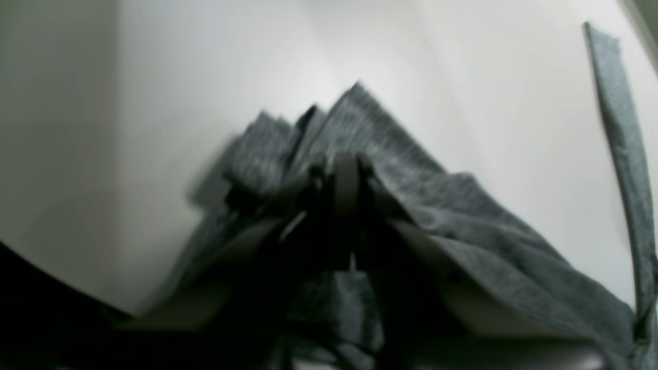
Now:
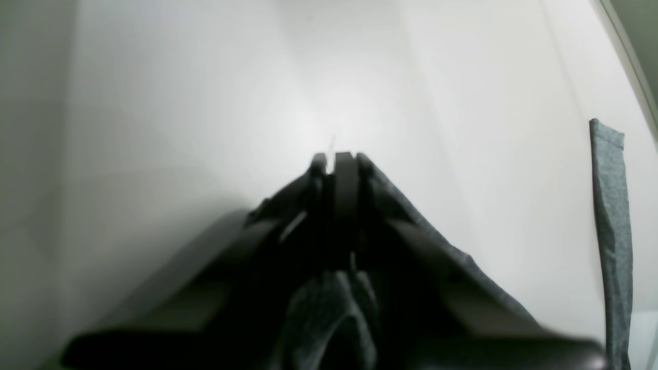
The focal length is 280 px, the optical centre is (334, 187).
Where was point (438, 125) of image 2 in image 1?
[448, 61]
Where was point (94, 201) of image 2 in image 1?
[148, 108]
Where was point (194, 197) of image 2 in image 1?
[228, 110]
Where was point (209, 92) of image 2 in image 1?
[236, 22]
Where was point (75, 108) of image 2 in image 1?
[129, 32]
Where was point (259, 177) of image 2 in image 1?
[283, 97]
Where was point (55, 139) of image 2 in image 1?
[115, 57]
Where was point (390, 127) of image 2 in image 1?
[400, 60]
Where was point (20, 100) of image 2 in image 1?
[87, 25]
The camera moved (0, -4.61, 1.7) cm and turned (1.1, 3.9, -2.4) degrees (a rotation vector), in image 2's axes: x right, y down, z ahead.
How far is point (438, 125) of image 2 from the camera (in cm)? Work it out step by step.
In image 1: (448, 61)
Lens distortion: small
Corrected for the turn = (448, 61) rotated by (-1.1, -3.9, 2.4) degrees = (430, 75)
Shift in y = 75 - 125 = -50 px
Pixels from centre = 75 - 187 = -112 px
Depth = (focal length * move down - pixels from centre * move ahead) / shift = (280 * (-4.61) - (-112) * 1.7) / (-50) = (-1290.8 - (-190.4)) / (-50) = -1100.4 / (-50) = 22.0 cm
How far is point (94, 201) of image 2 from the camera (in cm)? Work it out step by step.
In image 1: (148, 108)
Lens distortion: small
Corrected for the turn = (148, 108) rotated by (-1.1, -3.9, 2.4) degrees = (124, 102)
Shift in y = 102 - 201 = -99 px
Pixels from centre = 102 - 187 = -85 px
Depth = (focal length * move down - pixels from centre * move ahead) / shift = (280 * (-4.61) - (-85) * 1.7) / (-99) = (-1290.8 - (-144.5)) / (-99) = -1146.3 / (-99) = 11.6 cm
